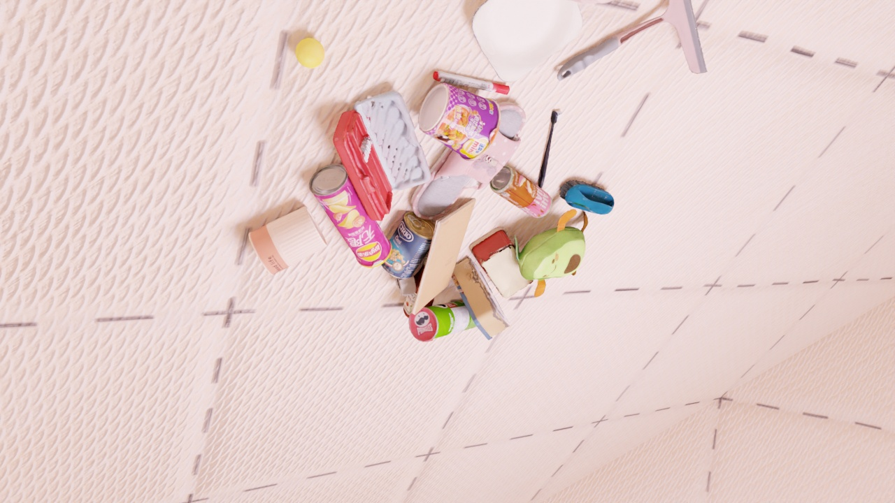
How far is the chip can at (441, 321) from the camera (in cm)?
138.7
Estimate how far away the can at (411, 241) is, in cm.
122.4
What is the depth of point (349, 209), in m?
1.085
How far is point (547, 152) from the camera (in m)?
1.228
